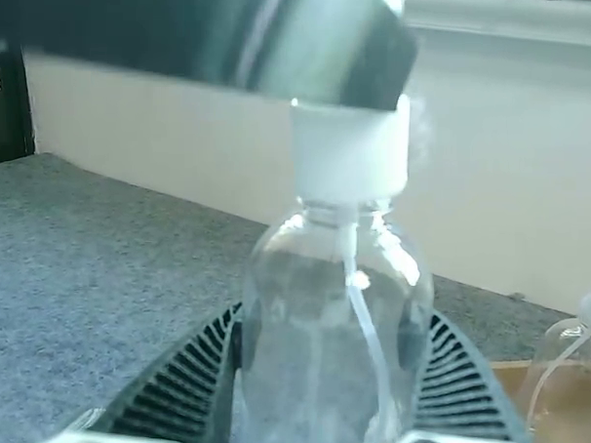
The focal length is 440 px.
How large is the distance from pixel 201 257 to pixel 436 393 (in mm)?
401

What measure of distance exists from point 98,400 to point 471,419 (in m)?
0.266

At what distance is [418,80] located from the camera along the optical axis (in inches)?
16.89

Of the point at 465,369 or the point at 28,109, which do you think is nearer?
the point at 465,369

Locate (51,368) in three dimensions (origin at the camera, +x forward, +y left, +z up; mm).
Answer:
(303, 166, -100)

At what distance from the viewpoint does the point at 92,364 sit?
31.0cm

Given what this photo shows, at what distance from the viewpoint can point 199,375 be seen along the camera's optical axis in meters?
0.091

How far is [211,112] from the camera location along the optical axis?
552 millimetres

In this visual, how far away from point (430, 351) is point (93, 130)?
67.0 centimetres

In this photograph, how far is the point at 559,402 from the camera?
300 millimetres

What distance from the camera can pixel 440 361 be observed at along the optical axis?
0.092 metres

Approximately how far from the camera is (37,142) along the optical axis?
2.374 feet

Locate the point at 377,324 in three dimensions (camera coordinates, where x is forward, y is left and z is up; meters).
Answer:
(0.085, -0.016, -0.020)

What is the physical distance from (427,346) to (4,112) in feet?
2.546

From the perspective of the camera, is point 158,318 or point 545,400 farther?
point 158,318

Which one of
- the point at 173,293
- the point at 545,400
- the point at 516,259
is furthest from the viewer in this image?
the point at 516,259

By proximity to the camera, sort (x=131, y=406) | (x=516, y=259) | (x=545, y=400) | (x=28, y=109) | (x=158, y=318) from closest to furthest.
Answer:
(x=131, y=406) → (x=545, y=400) → (x=158, y=318) → (x=516, y=259) → (x=28, y=109)

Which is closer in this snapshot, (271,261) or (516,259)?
(271,261)

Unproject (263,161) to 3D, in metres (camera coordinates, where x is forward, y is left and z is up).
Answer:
(0.538, 0.039, 0.073)

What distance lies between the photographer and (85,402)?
0.279 meters

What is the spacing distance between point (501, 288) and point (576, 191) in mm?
119

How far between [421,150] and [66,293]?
0.359 metres

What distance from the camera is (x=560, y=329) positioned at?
242 millimetres
